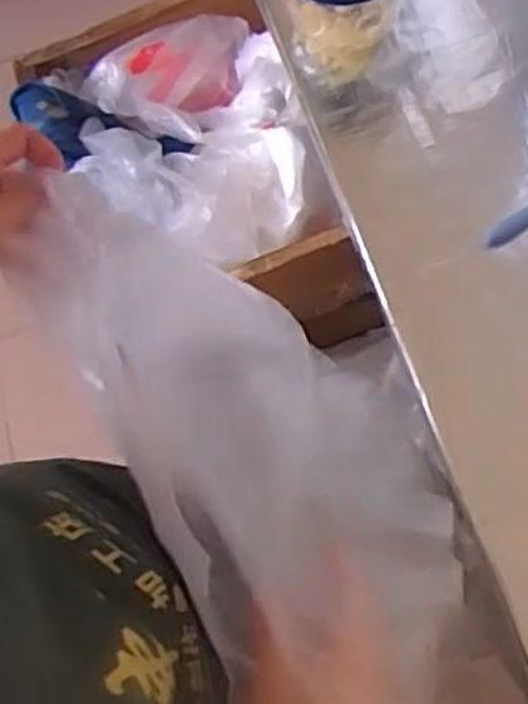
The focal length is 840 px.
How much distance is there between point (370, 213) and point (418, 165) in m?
0.06

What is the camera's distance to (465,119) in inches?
24.56

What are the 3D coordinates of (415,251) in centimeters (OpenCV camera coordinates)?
(10.9, -7.3, 58.9)

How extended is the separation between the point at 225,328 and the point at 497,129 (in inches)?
10.66

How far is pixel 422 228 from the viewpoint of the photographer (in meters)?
0.59

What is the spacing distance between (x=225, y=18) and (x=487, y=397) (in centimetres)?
46.7

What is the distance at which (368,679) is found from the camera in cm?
39.2

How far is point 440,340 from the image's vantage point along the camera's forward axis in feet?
1.89

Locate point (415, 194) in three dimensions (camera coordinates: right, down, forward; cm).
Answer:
(11.3, -11.7, 60.7)

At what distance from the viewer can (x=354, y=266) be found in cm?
67.8

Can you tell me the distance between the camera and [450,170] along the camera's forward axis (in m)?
0.61

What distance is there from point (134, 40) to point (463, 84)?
0.33 m

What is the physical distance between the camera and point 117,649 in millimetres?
396

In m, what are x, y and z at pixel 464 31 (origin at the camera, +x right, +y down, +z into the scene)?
(0.163, -0.260, 0.646)

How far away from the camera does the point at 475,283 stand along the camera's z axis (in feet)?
1.90

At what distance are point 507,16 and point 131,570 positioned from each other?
1.655 feet

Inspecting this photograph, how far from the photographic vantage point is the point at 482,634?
603 millimetres

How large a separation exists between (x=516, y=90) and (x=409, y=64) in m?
0.09
